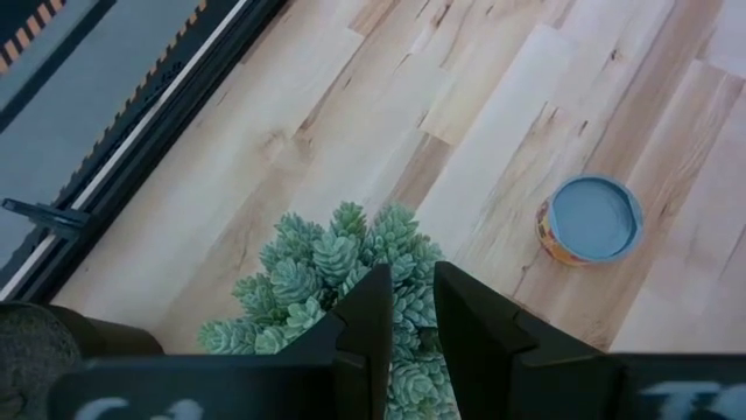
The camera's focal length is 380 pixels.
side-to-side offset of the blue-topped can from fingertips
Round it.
right: 0.15 metres
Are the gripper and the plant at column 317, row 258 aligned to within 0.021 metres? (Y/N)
N
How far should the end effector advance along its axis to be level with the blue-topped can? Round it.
0.16 metres
